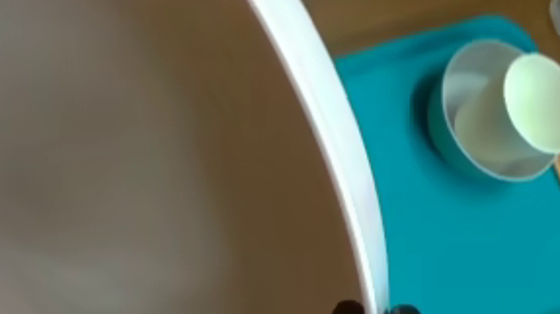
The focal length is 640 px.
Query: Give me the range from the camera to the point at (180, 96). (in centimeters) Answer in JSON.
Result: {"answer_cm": 13.2}
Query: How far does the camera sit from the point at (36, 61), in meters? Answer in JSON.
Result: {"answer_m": 0.149}
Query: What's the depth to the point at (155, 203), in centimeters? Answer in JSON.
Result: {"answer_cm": 15.0}
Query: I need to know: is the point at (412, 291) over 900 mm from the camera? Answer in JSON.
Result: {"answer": false}
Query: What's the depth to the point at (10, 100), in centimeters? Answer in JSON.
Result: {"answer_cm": 15.8}
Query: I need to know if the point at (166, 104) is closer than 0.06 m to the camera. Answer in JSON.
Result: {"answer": false}
